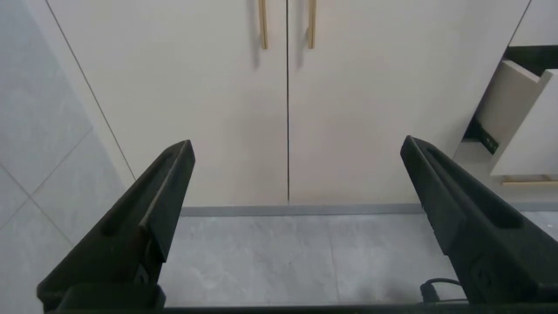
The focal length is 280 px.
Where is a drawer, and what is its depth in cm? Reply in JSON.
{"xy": [516, 117], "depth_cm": 52.2}
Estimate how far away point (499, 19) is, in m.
0.49
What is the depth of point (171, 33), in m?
0.49
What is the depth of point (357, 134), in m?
0.65
